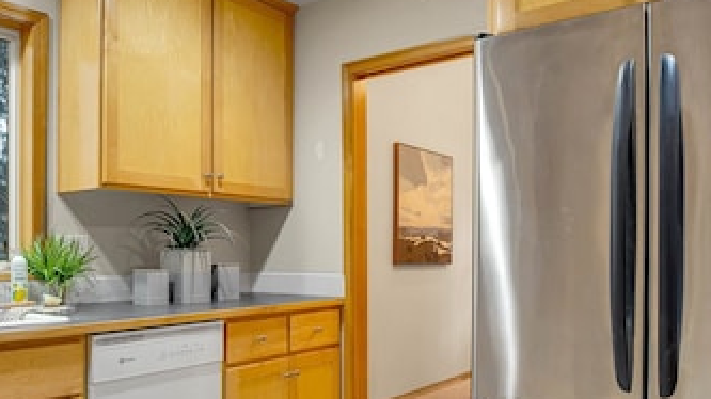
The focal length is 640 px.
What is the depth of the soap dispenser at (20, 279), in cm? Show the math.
Edge pixels: (19, 253), (19, 304)
Physical size ≈ 19.8 cm
Apparent size = 304 - 253 = 51 px
Distance from the camera = focal length * physical size / apparent size = 640 * 19.8 / 51 = 248.5 cm
